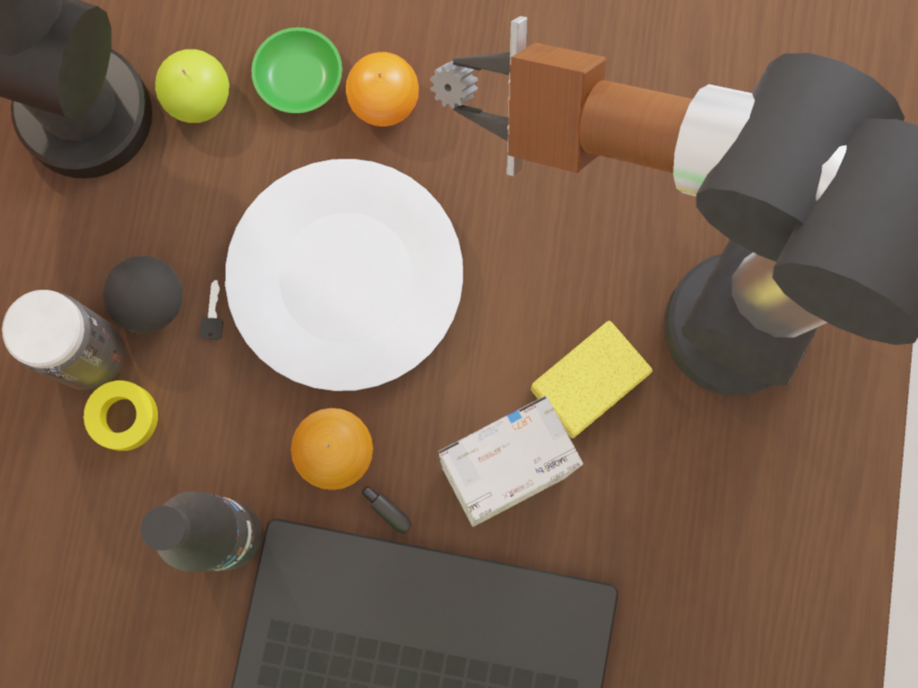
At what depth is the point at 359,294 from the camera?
109.1 cm

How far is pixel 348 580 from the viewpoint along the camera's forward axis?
1040 mm

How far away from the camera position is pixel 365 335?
1085mm

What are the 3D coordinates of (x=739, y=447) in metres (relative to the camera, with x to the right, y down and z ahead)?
(0.244, 0.090, 1.071)

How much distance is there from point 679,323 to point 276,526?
1.266 ft

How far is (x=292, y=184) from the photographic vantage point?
1.094 m

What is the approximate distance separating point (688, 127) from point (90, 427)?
579 millimetres

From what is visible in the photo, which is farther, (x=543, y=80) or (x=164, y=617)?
(x=164, y=617)

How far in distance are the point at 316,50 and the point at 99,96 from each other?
20.3cm

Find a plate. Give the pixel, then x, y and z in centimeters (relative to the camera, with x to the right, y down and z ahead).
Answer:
[343, 274], at (-10.3, -6.2, 109.4)

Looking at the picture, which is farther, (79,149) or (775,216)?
(79,149)

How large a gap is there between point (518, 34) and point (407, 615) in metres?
0.490

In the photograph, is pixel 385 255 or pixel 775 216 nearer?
pixel 775 216

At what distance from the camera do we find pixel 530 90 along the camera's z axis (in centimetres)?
84.5

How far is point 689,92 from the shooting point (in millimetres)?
1127

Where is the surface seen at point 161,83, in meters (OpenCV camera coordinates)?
(-0.260, -0.228, 1.076)

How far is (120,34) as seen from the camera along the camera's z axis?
44.82 inches

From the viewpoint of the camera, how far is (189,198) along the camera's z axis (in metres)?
1.111
